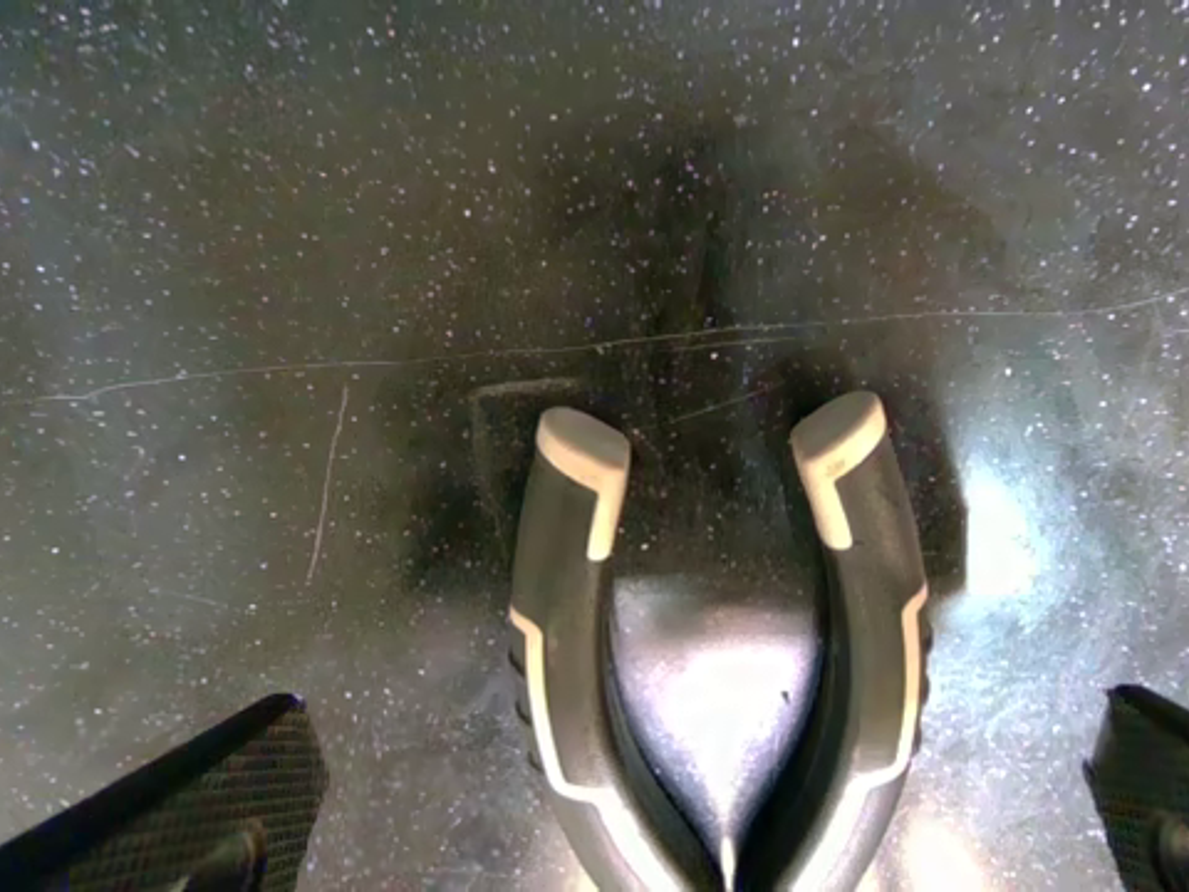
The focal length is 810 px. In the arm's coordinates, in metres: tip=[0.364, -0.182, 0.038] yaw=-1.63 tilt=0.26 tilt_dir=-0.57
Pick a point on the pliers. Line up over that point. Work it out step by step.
Pliers: pixel (816, 831)
Where the gripper would land: (678, 647)
Offset right in the picture ~ 0.018 m
Offset up in the picture ~ -0.021 m
Picture right, in the arm's axes = (cos(yaw), sin(yaw)) = (cos(-1.63), sin(-1.63)) = (-0.059, -0.998)
Picture up, in the arm's axes = (-sin(yaw), cos(yaw)) = (0.998, -0.059)
Move = offset right * picture right + offset up * picture up = 0.018 * (-0.059, -0.998) + (-0.021) * (0.998, -0.059) = (-0.022, -0.017) m
New position = tip + move = (0.364, -0.182) + (-0.022, -0.017) = (0.342, -0.199) m
Length of the move = sqrt((-0.022)**2 + (-0.017)**2) = 0.028 m
Already lined up (within 0.02 m)? 0.028 >= 0.02, so no
